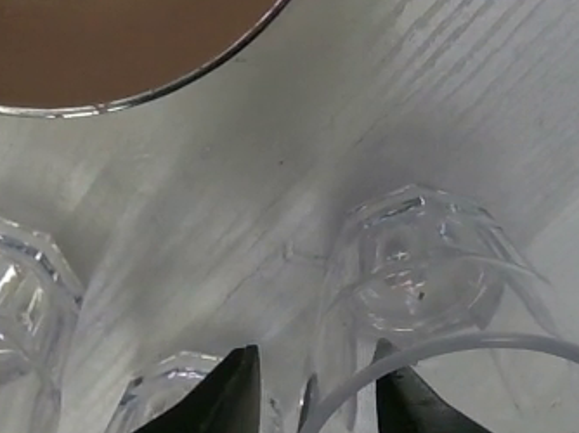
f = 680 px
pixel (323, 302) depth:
18 centimetres
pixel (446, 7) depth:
15 centimetres
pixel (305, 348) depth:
19 centimetres
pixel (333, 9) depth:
15 centimetres
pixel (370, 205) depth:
17 centimetres
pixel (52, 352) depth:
19 centimetres
